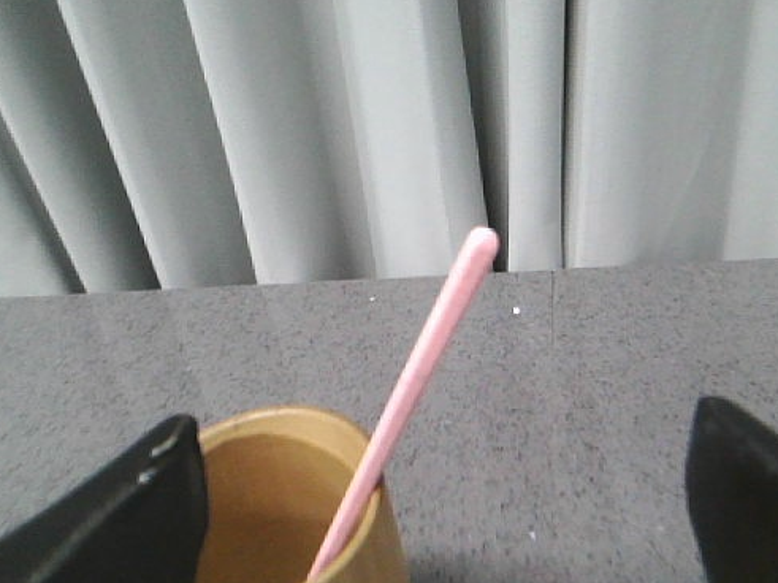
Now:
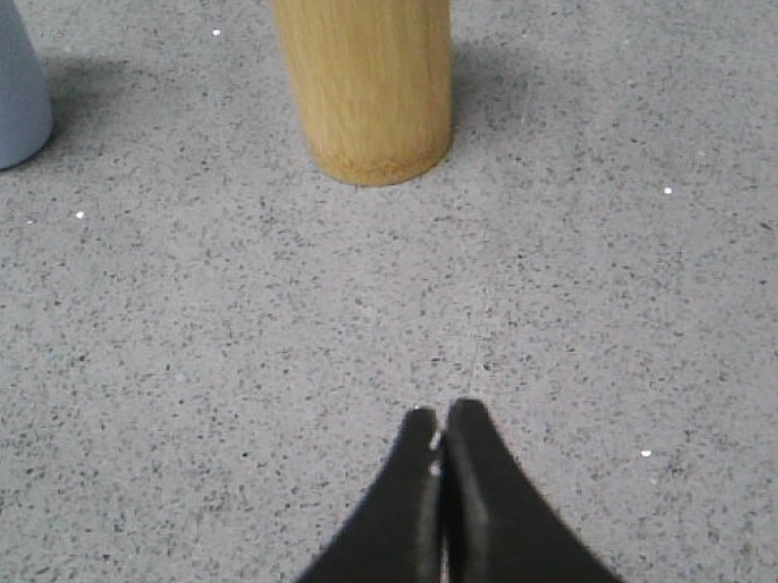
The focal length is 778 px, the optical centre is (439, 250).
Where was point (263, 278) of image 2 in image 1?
out of view
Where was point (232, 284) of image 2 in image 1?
out of view
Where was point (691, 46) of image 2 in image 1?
hidden
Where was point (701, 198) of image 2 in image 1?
out of view
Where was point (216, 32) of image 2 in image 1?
hidden
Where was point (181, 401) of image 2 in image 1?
out of view
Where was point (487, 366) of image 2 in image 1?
out of view
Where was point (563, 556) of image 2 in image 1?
on the gripper
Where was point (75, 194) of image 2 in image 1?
out of view
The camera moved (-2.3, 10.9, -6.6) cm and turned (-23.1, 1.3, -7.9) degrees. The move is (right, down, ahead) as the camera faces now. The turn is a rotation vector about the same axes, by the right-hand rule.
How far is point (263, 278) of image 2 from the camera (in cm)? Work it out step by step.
In image 1: out of view, so can't triangulate
Depth by eye ≈ 36.0 cm
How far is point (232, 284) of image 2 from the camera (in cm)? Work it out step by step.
In image 1: out of view, so can't triangulate
Depth by eye ≈ 35.8 cm
